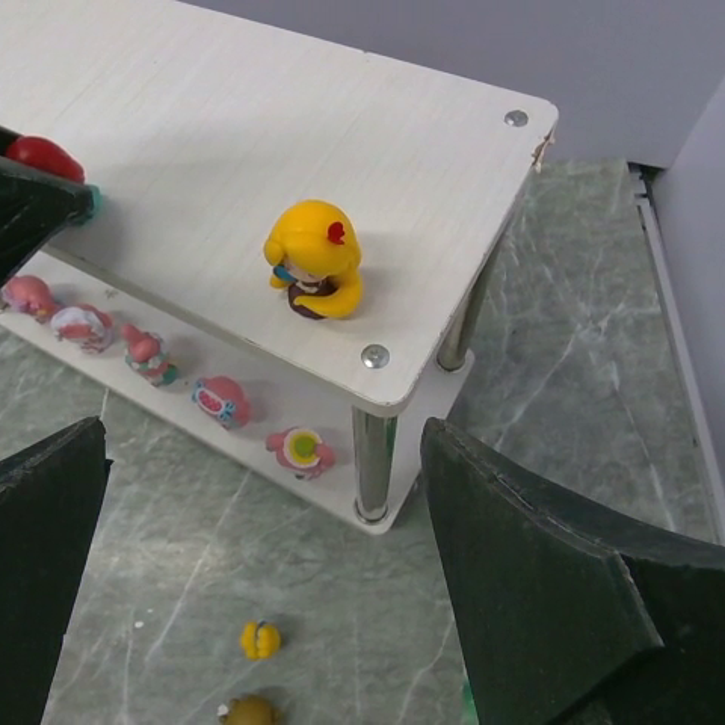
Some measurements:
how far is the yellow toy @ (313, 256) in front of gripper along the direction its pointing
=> About 0.093 metres, forward only.
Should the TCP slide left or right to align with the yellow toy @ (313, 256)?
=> From what I can see, right.
